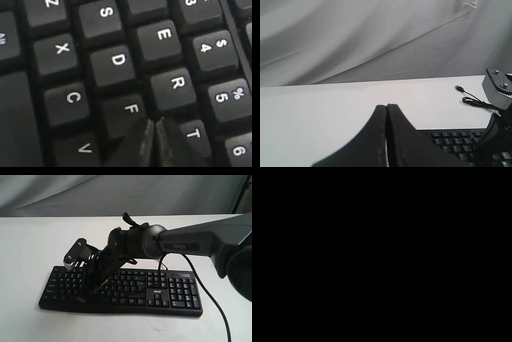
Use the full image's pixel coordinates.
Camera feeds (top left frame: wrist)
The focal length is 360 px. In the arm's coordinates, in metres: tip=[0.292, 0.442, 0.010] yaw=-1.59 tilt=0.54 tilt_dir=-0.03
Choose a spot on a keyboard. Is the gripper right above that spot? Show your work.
Keyboard: pixel (107, 12)
Spot straight below the gripper: (154, 163)
Error right in the picture ~ -0.019 m
Error up in the picture ~ 0.054 m
Picture right, in the arm's axes = (cos(yaw), sin(yaw)) = (cos(-1.59), sin(-1.59)) = (-0.019, -1.000)
Picture up, in the arm's axes = (-sin(yaw), cos(yaw)) = (1.000, -0.019)
Move = error right * picture right + error up * picture up = -0.019 * (-0.019, -1.000) + 0.054 * (1.000, -0.019) = (0.054, 0.018) m
Target = tip + move = (0.292, 0.442) + (0.054, 0.018) = (0.346, 0.460) m
Distance to move = sqrt(0.054**2 + 0.018**2) = 0.057 m
Lined up (within 0.02 m)? 0.057 >= 0.02, so no
